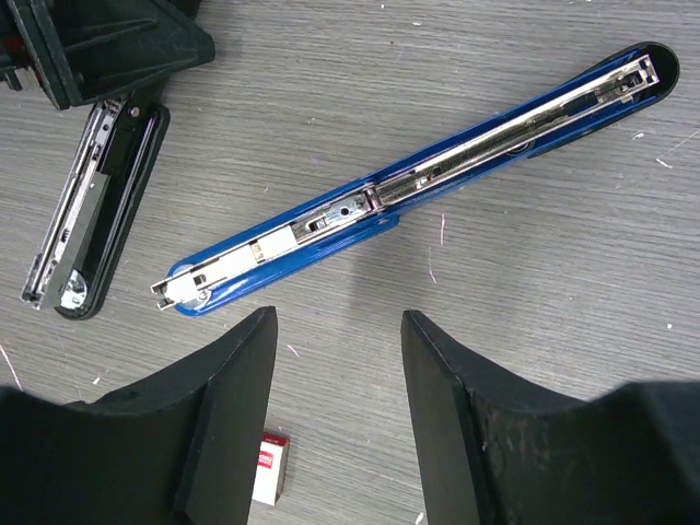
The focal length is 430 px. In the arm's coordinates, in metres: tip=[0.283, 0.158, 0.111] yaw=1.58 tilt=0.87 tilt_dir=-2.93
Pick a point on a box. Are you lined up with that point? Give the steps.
Box: at (276, 445)
Spot straight below the gripper: (382, 292)
Offset right in the picture ≈ -0.064 m
Offset up in the picture ≈ -0.093 m
Picture right, in the arm's axes = (cos(yaw), sin(yaw)) = (cos(1.58), sin(1.58)) = (-0.009, 1.000)
Picture up, in the arm's axes = (-sin(yaw), cos(yaw)) = (-1.000, -0.009)
Move = offset right × picture right + offset up × picture up = -0.064 × (-0.009, 1.000) + (-0.093) × (-1.000, -0.009) = (0.094, -0.063) m
Target = tip + move = (0.283, 0.158) + (0.094, -0.063) = (0.377, 0.095) m
Distance to move = √(0.094² + (-0.063)²) = 0.113 m
Lined up (within 0.02 m)? 0.113 ≥ 0.02, so no
